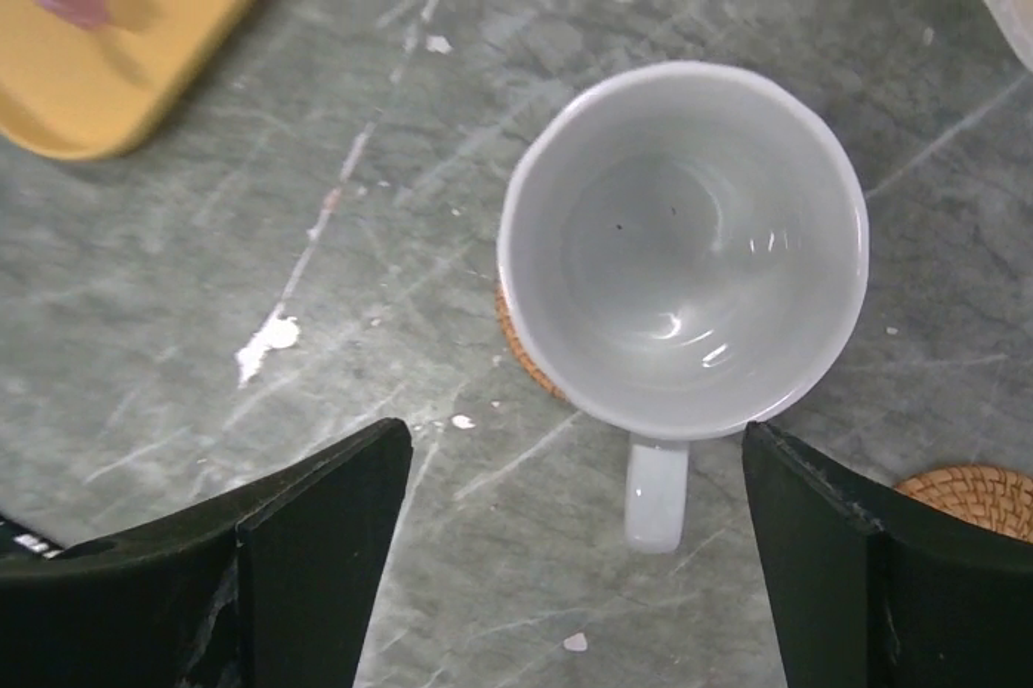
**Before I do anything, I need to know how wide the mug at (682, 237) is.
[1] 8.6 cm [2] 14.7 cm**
1

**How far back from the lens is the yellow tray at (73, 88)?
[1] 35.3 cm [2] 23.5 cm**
2

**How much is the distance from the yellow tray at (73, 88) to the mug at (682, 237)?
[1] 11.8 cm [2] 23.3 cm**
2

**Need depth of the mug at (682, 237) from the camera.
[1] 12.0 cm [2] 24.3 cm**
2

